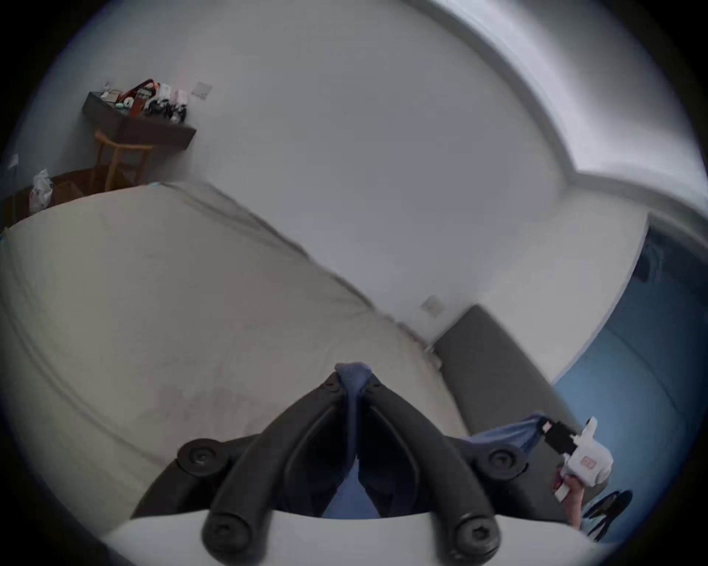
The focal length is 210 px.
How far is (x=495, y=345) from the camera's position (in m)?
1.015

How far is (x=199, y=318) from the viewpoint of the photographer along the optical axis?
425 mm

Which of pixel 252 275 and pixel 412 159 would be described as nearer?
pixel 252 275

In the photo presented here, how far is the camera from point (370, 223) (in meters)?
1.189

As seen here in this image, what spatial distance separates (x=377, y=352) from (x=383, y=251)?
24.24 inches

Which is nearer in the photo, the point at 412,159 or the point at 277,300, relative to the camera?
the point at 277,300

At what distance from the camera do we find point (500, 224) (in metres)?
1.217

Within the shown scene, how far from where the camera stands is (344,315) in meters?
1.009

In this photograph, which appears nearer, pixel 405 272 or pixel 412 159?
pixel 412 159

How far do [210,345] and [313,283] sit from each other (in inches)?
26.86

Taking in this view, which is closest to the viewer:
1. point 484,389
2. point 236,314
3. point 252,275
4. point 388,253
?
point 236,314

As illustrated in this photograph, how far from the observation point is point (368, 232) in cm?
121.1

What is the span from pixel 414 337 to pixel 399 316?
0.223 m

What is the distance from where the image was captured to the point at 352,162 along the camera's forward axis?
104.1 centimetres

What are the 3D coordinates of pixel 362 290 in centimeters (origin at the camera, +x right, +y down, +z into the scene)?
(5.1, 4.2, 135.8)

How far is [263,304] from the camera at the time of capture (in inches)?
25.85

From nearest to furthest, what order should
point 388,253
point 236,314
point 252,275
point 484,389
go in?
point 236,314, point 252,275, point 484,389, point 388,253

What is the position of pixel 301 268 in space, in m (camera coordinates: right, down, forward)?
(-0.280, -0.084, 1.088)

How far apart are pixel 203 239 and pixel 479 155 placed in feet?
5.138

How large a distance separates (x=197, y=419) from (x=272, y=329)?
1.188 ft

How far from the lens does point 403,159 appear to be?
3.419 ft

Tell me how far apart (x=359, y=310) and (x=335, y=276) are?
0.272 metres

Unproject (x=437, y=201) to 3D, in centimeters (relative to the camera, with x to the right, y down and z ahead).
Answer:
(50.3, -49.9, 114.8)
